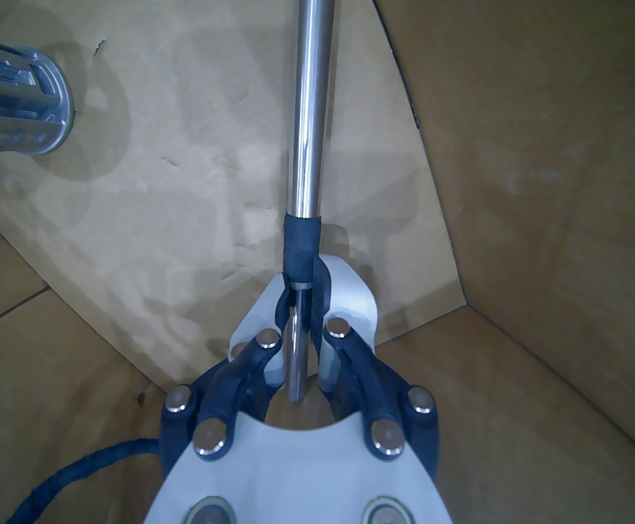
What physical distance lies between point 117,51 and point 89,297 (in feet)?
0.467

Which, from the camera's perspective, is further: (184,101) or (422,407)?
(184,101)

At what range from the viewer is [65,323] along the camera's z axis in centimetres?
15.4

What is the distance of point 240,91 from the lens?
11.4 centimetres

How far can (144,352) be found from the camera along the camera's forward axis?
0.172 metres

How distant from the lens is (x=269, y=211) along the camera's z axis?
0.141 metres

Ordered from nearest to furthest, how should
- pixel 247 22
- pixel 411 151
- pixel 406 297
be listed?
pixel 247 22
pixel 411 151
pixel 406 297

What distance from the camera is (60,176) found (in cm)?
12.0

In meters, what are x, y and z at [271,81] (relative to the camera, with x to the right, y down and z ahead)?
(-0.020, -0.092, 0.114)

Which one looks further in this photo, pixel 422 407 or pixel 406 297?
pixel 406 297

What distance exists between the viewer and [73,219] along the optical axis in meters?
0.130

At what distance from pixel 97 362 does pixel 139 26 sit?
0.663 ft

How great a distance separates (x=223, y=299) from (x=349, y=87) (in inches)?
5.76

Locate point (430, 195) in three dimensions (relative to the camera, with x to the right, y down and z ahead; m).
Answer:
(0.075, -0.043, 0.147)

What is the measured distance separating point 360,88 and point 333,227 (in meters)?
0.076

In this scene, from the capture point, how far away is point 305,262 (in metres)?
0.121

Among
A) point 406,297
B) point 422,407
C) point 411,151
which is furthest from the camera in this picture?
point 406,297

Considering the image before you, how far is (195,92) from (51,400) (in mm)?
190

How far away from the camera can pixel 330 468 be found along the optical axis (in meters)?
0.058

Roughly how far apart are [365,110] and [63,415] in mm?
243

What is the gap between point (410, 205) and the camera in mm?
147

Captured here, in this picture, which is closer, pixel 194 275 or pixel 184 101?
pixel 184 101

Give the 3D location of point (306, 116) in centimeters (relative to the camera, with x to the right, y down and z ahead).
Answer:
(-0.2, -6.4, 10.1)
